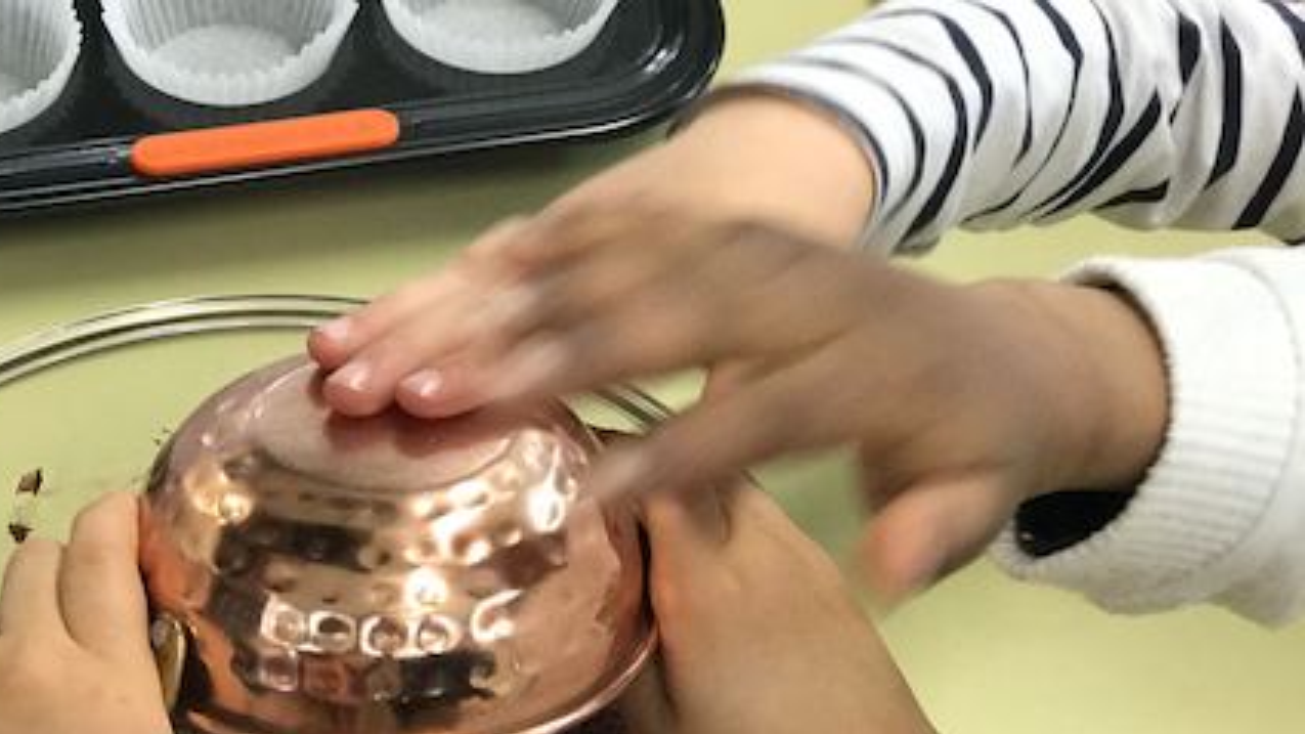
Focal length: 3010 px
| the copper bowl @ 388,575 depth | 66.1 cm |
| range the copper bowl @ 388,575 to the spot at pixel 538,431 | 5.2 cm |
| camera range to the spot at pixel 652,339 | 66.9 cm |
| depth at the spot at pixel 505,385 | 67.0 cm |
